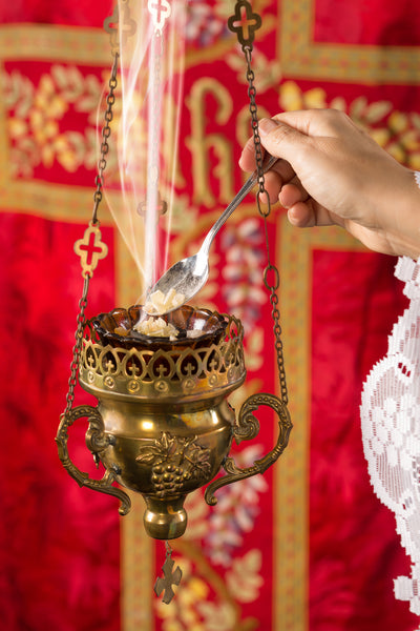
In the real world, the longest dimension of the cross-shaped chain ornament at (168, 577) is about 1.5 inches.
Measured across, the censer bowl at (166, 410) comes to 5.0 inches.
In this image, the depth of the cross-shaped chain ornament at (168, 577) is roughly 29.9 inches.
